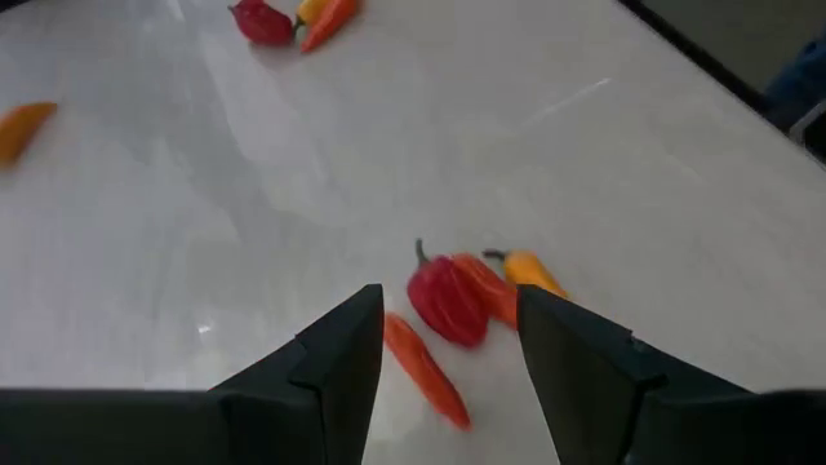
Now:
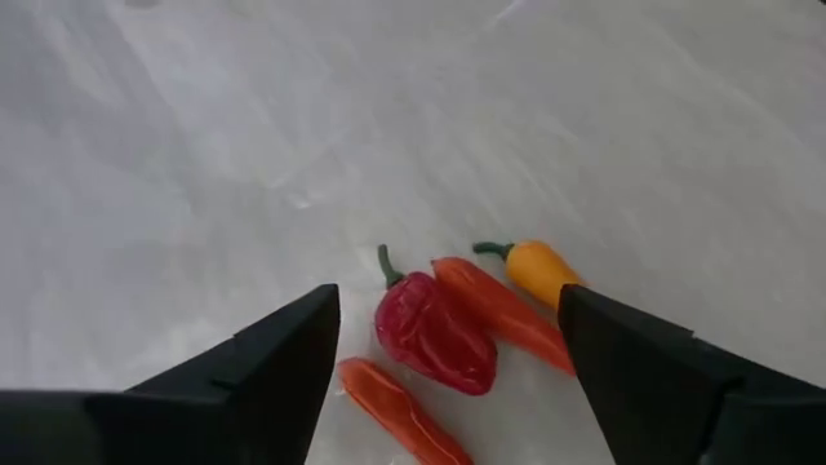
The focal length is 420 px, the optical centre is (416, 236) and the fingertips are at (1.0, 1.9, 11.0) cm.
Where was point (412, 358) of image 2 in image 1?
[431, 314]
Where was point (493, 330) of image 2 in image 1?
[488, 305]
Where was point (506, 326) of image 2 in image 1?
[497, 304]
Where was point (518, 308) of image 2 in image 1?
[507, 291]
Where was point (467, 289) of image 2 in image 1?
[474, 276]
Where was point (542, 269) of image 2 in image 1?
[528, 270]
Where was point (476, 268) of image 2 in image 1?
[482, 263]
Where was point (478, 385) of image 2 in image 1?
[473, 340]
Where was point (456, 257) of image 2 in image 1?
[469, 254]
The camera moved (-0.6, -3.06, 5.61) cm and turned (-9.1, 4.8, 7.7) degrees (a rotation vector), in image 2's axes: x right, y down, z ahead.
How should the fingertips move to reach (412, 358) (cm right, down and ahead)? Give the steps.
Same point in image 1: (431, 314)
Lens distortion: small
With the camera's turn undone = (431, 314) rotated by (9.1, -4.8, -7.7) degrees = (402, 246)
Parallax in y = 246 − 358 = -112 px
Pixels from centre = 246 − 236 = 10 px
Depth = (focal length × move down − pixels from centre × move ahead) ÷ parallax = (420 × (-3.06) − 10 × 5.61) ÷ (-112) = (-1285.2 − 56.1) ÷ (-112) = -1341.3 ÷ (-112) = 12.0 cm
Right of the camera = (x − centre x) × depth ÷ focal length = (412 − 416) × 12.0 ÷ 420 = -0.1 cm
Down from the camera = (y − centre y) × depth ÷ focal length = (358 − 236) × 12.0 ÷ 420 = 3.5 cm
Offset = (right, down, depth) − fingertips = (-0.1, 3.5, 12.0) − (1.0, 1.9, 11.0) = (-1.1, 1.6, 1.0) cm
Would the fingertips close on that exact spot? no
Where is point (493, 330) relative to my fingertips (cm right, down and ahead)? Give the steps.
Same point in image 1: (488, 305)
Lens distortion: small
With the camera's turn undone = (488, 305) rotated by (9.1, -4.8, -7.7) degrees = (456, 230)
Parallax in y = 230 − 330 = -100 px
Pixels from centre = 230 − 236 = -6 px
Depth = (focal length × move down − pixels from centre × move ahead) ÷ parallax = (420 × (-3.06) − (-6) × 5.61) ÷ (-100) = (-1285.2 − (-33.66)) ÷ (-100) = -1251.54 ÷ (-100) = 12.5 cm
Right of the camera = (x − centre x) × depth ÷ focal length = (493 − 416) × 12.5 ÷ 420 = 2.3 cm
Down from the camera = (y − centre y) × depth ÷ focal length = (330 − 236) × 12.5 ÷ 420 = 2.8 cm
Offset = (right, down, depth) − fingertips = (2.3, 2.8, 12.5) − (1.0, 1.9, 11.0) = (1.3, 0.9, 1.5) cm
Would the fingertips close on that exact spot? maybe
